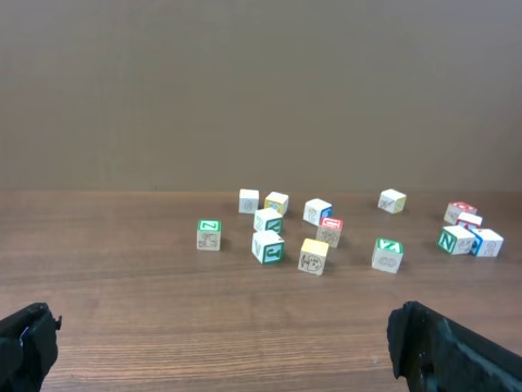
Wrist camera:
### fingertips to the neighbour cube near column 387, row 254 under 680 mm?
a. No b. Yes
b

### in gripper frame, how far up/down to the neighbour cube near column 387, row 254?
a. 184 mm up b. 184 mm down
b

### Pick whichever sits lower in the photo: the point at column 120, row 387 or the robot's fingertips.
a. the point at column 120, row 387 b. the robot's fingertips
a

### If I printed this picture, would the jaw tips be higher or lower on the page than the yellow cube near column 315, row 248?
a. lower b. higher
a

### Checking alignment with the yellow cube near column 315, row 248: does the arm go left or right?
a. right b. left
a

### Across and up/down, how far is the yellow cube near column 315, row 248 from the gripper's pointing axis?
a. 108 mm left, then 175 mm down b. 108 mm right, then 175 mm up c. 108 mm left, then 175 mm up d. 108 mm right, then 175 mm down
d

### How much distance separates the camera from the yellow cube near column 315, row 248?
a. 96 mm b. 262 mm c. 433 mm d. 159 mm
c

